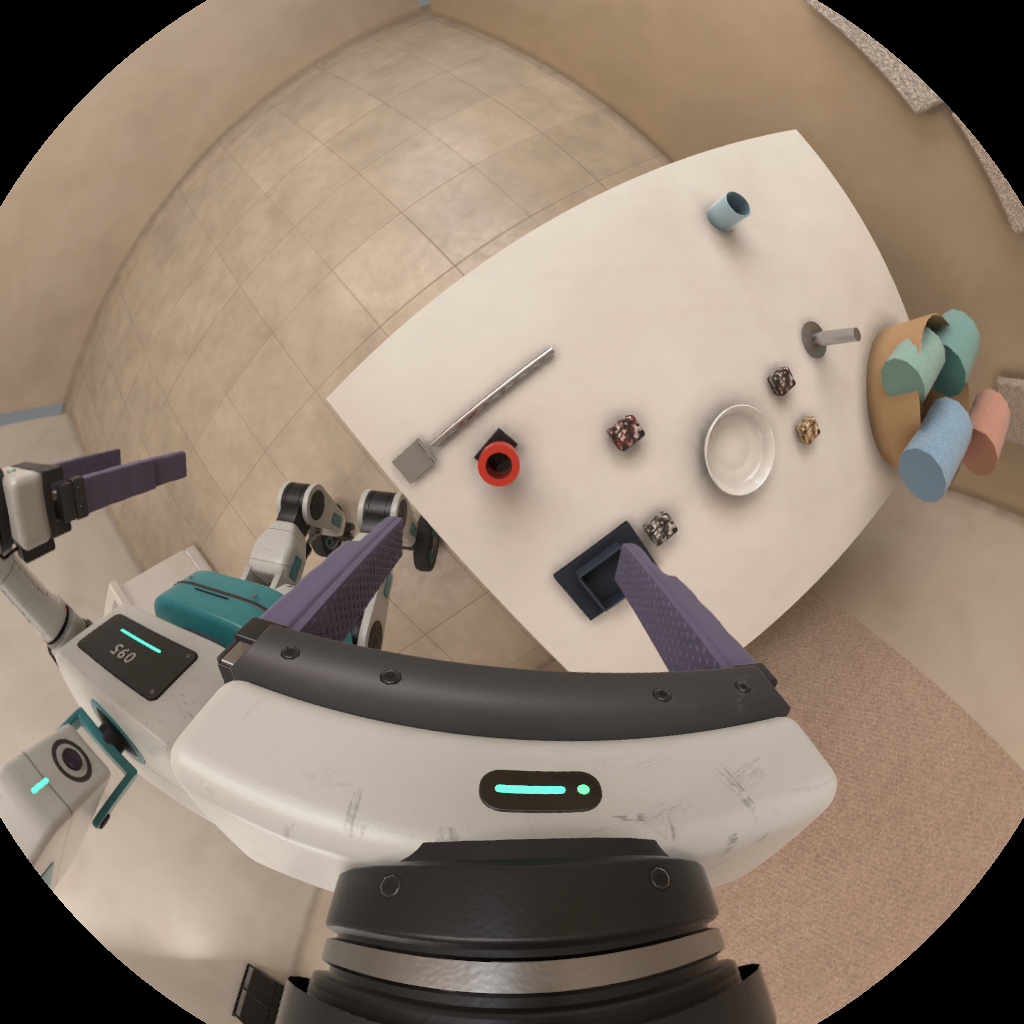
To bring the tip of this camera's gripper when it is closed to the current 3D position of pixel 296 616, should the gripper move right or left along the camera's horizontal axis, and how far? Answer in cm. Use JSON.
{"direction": "left", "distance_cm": 6.6}

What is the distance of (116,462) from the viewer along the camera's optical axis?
0.717ft

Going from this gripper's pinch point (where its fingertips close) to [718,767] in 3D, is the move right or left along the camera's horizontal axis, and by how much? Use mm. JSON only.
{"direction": "right", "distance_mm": 37}

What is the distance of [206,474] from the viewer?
1.26 meters

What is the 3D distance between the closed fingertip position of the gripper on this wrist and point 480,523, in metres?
0.24

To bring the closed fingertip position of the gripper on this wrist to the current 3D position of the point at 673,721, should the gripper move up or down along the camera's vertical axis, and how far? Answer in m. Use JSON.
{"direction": "down", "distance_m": 0.021}

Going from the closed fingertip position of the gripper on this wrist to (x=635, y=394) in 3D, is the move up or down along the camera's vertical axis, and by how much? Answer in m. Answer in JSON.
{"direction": "up", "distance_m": 0.165}

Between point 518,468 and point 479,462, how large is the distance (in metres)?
0.04

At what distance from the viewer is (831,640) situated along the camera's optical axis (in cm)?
64.1

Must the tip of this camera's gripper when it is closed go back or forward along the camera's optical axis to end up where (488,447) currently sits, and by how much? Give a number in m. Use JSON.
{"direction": "forward", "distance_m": 0.159}

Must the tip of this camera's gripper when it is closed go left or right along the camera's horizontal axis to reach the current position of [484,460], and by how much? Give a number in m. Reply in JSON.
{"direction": "left", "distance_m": 0.029}

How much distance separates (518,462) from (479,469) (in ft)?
0.14

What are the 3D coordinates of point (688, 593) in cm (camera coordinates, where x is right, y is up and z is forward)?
(7.9, -3.6, 14.4)

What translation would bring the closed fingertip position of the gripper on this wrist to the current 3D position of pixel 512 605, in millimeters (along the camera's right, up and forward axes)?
(1, -105, 272)

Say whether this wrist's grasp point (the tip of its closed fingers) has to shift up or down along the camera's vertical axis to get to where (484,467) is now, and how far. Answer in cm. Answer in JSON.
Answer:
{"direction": "up", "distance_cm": 6.8}

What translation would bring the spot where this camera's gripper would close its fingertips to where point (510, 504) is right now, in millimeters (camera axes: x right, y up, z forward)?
(-2, 31, 234)

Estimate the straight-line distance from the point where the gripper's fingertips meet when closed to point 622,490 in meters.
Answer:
0.27

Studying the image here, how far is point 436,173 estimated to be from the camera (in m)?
0.95

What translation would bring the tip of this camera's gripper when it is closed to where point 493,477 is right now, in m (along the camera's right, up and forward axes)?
(-0.020, 0.058, 0.169)

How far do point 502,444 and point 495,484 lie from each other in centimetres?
4.3
